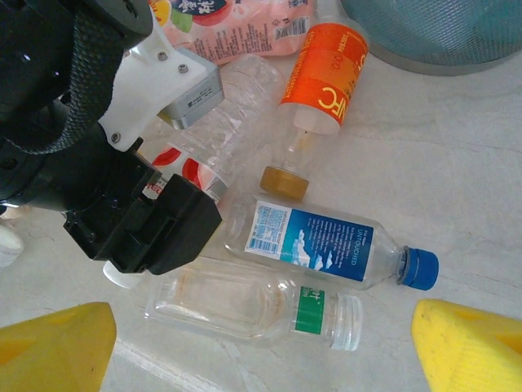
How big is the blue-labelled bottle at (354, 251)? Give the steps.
Physical size ≈ 16.3 cm
Edge pixels: (229, 218), (437, 273)
Size in the image = √((437 - 229)² + (273 - 218)²) = 215 px
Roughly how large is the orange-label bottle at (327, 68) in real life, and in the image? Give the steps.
Physical size ≈ 7.4 cm
Edge pixels: (313, 106), (344, 25)
Size in the image = √((344 - 313)² + (106 - 25)²) = 87 px
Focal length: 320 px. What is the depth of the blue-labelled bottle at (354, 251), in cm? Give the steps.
Depth = focal length × physical size / size in the image = 320 × 16.3 / 215 = 24.3 cm
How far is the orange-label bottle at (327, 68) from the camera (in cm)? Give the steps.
Depth = focal length × physical size / size in the image = 320 × 7.4 / 87 = 27.2 cm
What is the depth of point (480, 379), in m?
0.067
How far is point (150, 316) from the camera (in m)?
0.295
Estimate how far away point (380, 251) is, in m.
0.232
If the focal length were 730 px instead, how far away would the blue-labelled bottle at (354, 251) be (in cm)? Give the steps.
Depth = focal length × physical size / size in the image = 730 × 16.3 / 215 = 55.3 cm
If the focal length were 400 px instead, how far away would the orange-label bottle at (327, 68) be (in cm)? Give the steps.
Depth = focal length × physical size / size in the image = 400 × 7.4 / 87 = 34.0 cm
